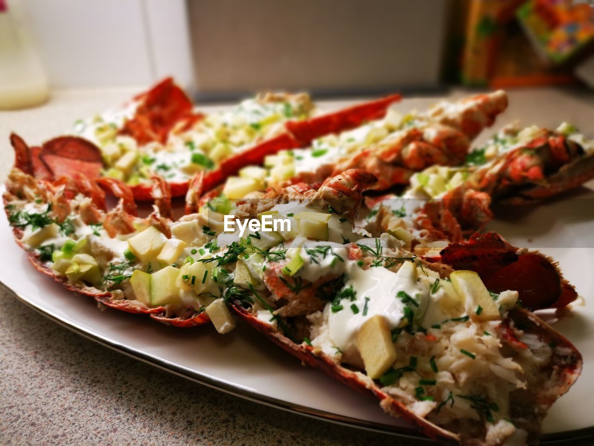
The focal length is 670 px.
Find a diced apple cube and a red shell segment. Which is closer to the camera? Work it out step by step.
Diced apple cube: at (376, 346), depth ~ 20.7 cm
Red shell segment: at (511, 271), depth ~ 23.9 cm
Compare the depths: 20.7 < 23.9
Closer: diced apple cube
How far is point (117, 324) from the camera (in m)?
0.25
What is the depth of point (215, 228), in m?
0.27
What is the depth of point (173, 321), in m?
0.24
